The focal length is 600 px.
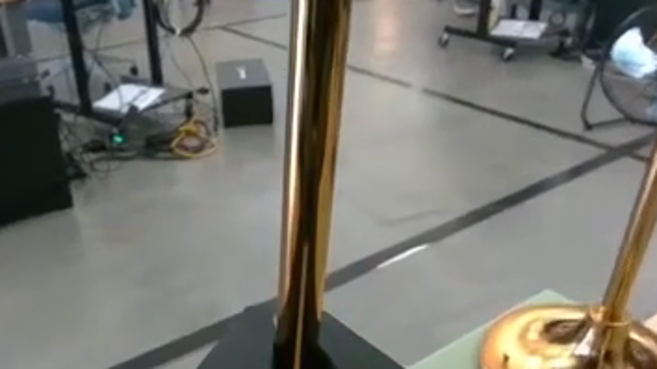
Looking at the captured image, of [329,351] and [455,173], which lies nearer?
[329,351]

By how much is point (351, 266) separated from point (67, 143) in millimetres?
1517

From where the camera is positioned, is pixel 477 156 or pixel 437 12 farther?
pixel 437 12

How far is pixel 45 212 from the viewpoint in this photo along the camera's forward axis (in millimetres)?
2283

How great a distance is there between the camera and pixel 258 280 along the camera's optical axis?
1950 millimetres

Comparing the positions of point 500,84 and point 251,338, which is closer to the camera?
point 251,338

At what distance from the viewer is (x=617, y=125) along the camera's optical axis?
3.157 metres

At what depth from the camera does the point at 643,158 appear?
283.8 centimetres

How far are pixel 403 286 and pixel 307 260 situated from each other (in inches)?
75.65

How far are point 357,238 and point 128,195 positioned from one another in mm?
976

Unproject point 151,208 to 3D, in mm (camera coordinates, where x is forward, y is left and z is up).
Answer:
(2355, 718, -97)

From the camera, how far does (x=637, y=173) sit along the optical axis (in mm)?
2710

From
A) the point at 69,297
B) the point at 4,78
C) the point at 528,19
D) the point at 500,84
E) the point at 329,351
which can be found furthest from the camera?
the point at 528,19

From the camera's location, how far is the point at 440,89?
11.929ft

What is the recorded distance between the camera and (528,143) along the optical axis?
2980 mm

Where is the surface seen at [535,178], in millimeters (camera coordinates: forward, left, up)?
(2652, -838, 15)

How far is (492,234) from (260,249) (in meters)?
0.833

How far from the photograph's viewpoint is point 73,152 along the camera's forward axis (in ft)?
8.690

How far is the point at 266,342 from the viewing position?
0.289 feet

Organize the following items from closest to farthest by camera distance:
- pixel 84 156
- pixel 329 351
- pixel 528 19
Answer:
pixel 329 351, pixel 84 156, pixel 528 19

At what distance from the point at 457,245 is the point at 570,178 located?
747 mm

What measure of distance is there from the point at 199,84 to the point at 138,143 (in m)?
0.703

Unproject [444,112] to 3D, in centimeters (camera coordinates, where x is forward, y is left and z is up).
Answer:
(332.1, -58.8, 37.1)
